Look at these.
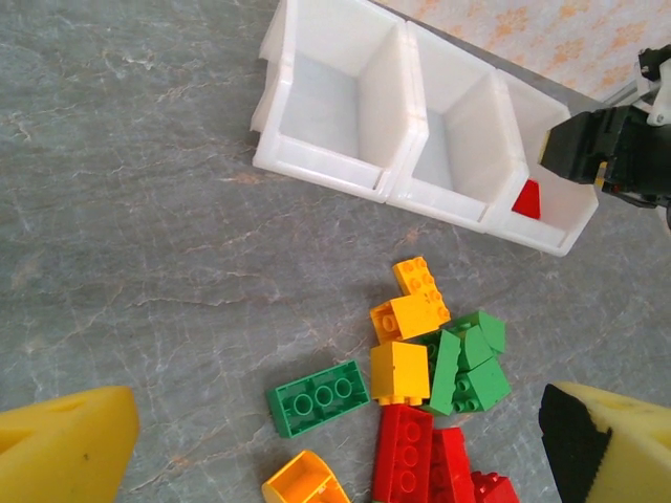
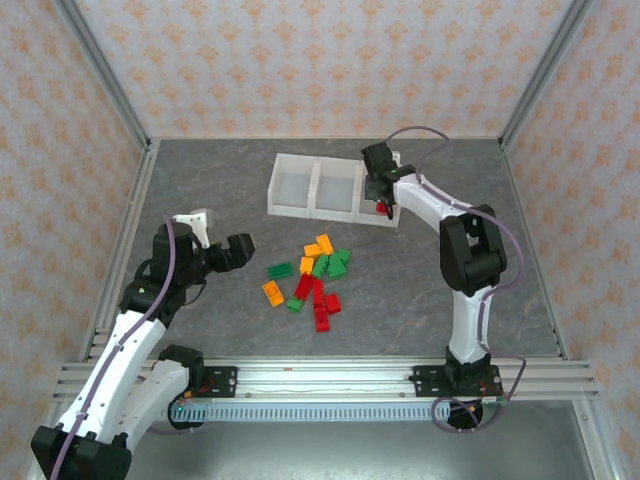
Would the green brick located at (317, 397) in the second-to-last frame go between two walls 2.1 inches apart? yes
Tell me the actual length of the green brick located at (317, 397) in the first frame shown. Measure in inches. 2.6 inches
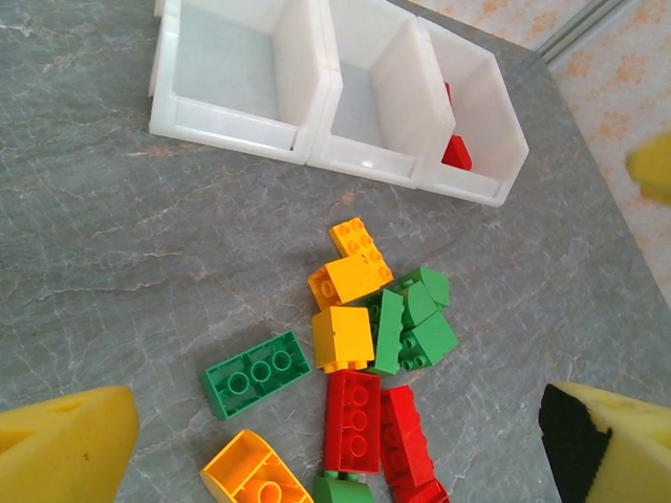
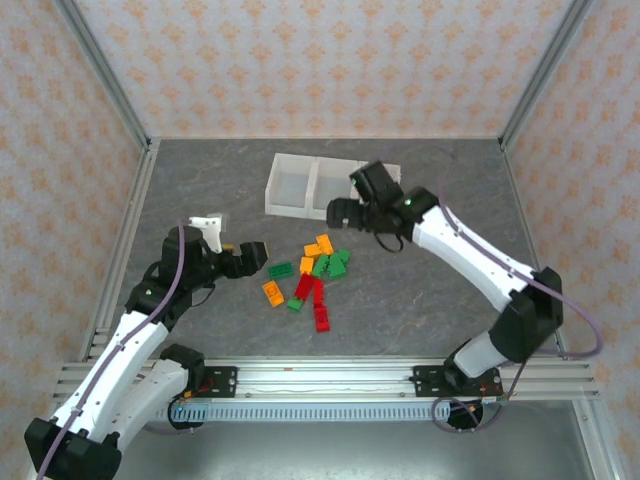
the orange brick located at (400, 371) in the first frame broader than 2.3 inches no
